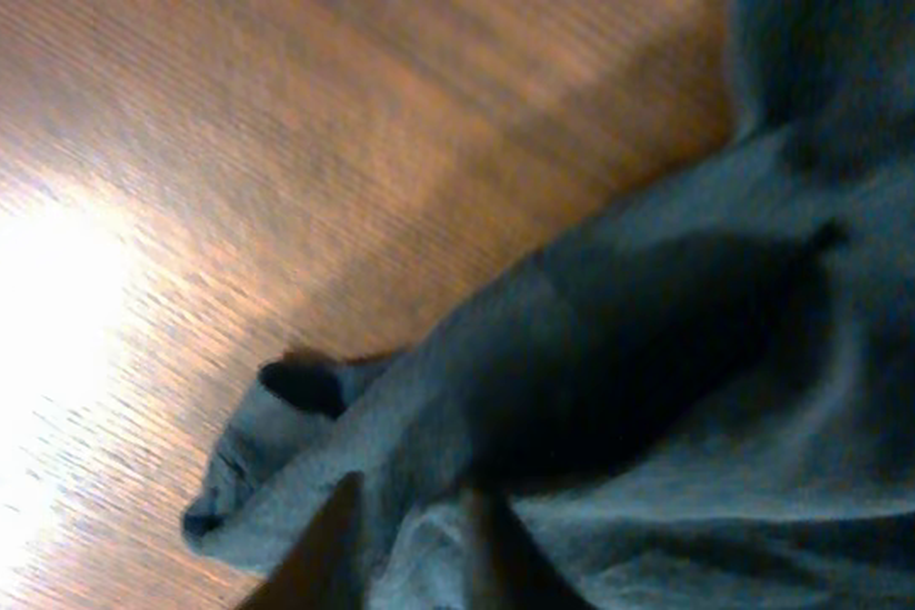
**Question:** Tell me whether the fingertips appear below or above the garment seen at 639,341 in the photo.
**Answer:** below

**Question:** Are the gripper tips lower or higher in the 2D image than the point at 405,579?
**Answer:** higher

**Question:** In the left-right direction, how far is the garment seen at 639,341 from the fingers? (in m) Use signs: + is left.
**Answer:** -0.045

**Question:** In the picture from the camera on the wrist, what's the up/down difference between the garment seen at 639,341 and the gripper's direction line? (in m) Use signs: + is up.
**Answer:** 0.018

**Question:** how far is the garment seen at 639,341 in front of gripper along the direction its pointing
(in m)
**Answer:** 0.024

